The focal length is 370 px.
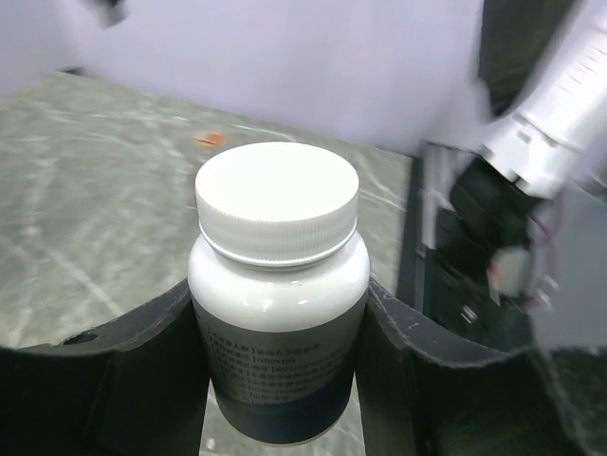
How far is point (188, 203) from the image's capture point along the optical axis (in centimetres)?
50.0

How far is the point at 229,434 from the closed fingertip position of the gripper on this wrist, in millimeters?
229

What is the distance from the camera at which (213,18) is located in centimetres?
62.5

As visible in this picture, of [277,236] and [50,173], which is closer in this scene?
[277,236]

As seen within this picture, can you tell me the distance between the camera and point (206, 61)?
0.68 meters

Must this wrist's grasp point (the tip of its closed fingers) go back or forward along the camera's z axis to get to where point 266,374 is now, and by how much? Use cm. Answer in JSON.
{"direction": "back", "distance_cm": 5.4}

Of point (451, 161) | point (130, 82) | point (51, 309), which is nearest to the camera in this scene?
point (51, 309)

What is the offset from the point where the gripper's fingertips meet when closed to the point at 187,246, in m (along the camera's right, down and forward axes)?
(-0.133, 0.002, 0.298)

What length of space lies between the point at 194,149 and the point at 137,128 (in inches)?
4.44

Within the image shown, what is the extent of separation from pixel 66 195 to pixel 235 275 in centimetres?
50.0

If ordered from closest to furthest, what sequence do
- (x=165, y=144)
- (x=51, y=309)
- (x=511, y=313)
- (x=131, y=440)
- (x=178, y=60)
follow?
(x=131, y=440) < (x=51, y=309) < (x=511, y=313) < (x=165, y=144) < (x=178, y=60)

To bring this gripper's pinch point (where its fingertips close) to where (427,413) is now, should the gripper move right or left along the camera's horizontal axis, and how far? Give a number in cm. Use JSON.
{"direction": "right", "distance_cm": 2.6}

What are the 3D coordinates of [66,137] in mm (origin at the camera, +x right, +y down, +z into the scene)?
(-368, -145, 574)

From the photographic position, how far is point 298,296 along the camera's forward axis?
8.5 centimetres

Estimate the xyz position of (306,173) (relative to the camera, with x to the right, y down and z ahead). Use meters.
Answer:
(0.001, -0.014, 0.091)

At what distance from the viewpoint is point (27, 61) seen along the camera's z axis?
660mm

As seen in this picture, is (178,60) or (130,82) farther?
(130,82)

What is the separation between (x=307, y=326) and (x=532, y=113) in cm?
33.9

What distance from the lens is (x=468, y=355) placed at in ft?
0.21

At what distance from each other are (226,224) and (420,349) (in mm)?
46

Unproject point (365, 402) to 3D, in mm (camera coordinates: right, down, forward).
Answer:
(19, 52, 112)

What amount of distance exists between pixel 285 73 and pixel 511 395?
2.248ft

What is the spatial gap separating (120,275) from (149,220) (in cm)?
8.7

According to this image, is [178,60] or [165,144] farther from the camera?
[178,60]

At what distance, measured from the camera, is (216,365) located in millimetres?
104

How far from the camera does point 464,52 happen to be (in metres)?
0.56

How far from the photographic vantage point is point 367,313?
106mm
